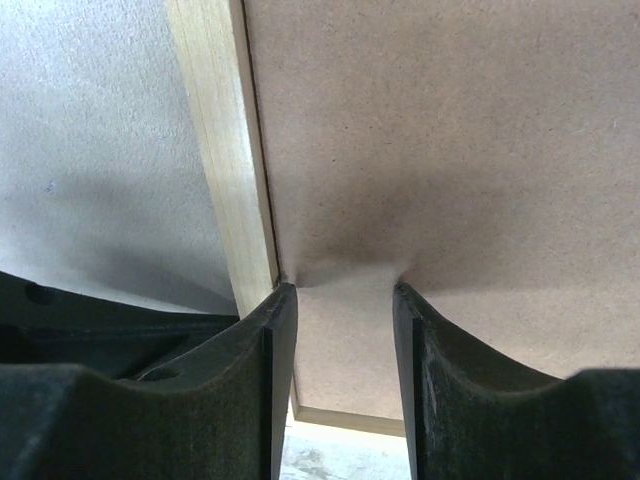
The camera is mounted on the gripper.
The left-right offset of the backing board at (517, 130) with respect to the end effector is 4.5 centimetres right.
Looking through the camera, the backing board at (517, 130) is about 11.2 centimetres away.
